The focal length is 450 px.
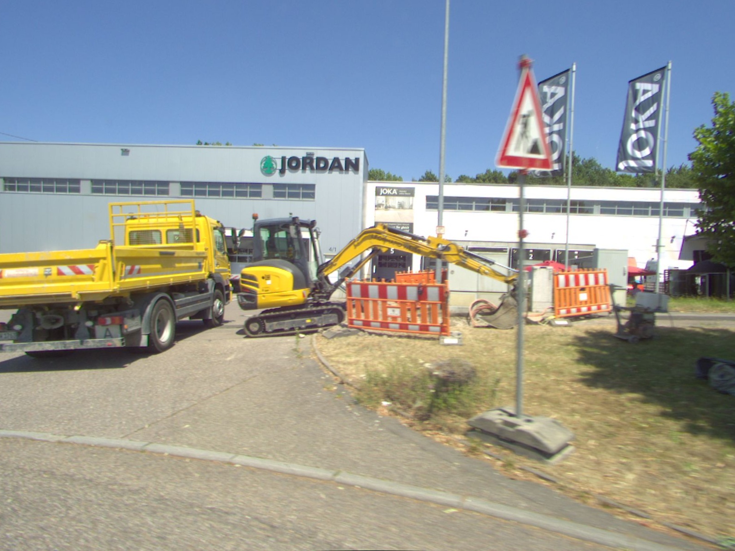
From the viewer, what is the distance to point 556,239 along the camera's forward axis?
39.4m

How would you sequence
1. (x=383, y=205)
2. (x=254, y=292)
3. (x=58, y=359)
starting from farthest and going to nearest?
(x=383, y=205) → (x=254, y=292) → (x=58, y=359)

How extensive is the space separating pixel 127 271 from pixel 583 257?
38.6m

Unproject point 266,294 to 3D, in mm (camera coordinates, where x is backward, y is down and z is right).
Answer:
(-9589, 382, -2149)

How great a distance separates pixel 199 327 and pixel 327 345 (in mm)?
4901

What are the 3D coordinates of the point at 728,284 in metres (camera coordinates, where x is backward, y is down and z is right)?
(-16.47, 0.33, 13.24)

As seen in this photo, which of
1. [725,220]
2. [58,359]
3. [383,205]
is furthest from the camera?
[383,205]

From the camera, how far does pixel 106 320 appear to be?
23.2ft

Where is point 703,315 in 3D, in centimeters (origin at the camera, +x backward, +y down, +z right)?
(-1111, 96, 831)

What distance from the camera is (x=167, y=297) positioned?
875cm

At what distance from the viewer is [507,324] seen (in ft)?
29.0

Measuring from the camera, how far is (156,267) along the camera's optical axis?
26.9ft

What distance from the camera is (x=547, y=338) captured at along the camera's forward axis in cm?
817

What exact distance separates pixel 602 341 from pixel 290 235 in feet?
23.2

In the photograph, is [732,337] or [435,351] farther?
[732,337]

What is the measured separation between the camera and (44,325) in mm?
7147

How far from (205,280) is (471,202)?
38.0 metres

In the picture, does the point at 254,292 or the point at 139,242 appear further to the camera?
the point at 139,242

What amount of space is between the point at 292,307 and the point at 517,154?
287 inches

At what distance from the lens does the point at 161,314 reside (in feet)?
28.2

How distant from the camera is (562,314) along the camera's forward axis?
31.6 feet

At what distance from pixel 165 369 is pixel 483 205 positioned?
42.6 metres

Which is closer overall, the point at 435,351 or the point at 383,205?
the point at 435,351
